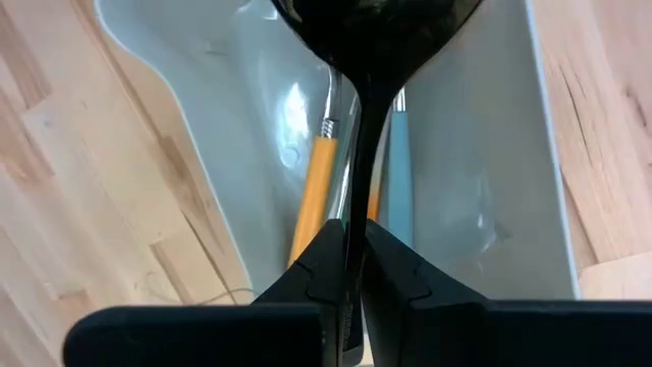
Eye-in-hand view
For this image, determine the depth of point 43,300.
about 29.9 cm
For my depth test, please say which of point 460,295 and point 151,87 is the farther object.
point 151,87
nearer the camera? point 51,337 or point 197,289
point 197,289
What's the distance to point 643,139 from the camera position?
about 16.4 cm
